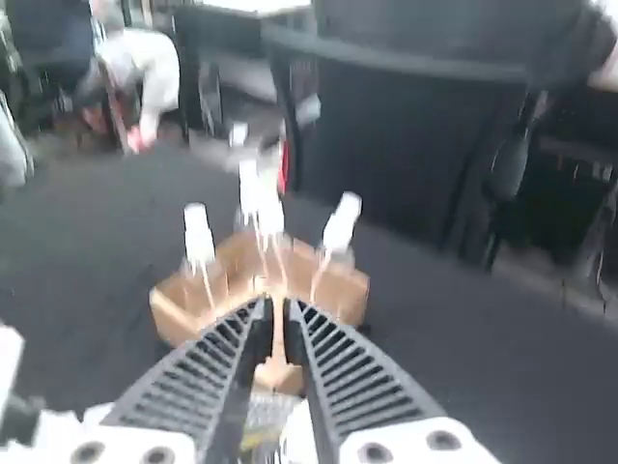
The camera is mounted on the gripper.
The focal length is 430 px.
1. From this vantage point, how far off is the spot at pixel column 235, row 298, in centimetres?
46.7
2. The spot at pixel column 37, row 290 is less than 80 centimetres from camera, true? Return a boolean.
True
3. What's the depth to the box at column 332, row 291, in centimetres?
45.1
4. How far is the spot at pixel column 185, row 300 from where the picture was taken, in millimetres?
431
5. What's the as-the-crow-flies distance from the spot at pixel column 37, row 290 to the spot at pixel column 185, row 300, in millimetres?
157
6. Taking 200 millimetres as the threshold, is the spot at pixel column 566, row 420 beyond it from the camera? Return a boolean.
True
